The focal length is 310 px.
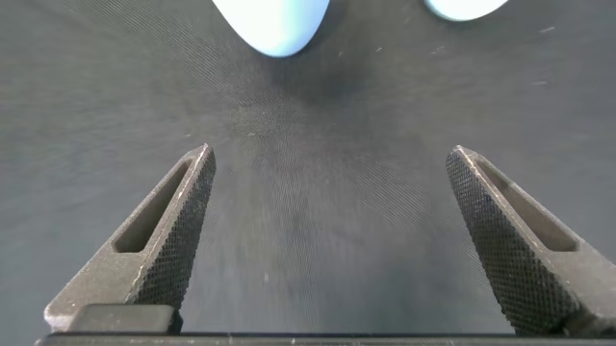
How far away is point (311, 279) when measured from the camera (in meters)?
0.223

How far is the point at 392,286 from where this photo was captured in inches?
8.74

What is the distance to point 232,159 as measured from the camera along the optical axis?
0.748ft

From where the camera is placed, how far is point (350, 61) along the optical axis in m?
0.231

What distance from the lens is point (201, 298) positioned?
22.3cm

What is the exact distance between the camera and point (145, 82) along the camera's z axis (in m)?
0.232

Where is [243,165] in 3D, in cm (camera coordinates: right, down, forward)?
(-4.3, -0.4, 22.8)

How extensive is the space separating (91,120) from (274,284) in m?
0.182

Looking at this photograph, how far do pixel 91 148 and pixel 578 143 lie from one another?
1.180 ft

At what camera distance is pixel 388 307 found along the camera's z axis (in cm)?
22.1

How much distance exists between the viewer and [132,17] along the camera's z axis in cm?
23.4

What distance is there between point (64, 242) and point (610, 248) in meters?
0.397

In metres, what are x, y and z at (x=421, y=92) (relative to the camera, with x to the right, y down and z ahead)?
(0.088, -0.059, 0.229)

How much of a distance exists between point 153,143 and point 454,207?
0.741 feet

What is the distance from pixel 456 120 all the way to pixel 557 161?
0.080 m

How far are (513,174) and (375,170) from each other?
101mm

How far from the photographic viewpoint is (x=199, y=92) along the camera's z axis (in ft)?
0.757

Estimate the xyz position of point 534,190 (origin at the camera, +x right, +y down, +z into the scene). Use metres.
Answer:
(0.170, 0.014, 0.225)
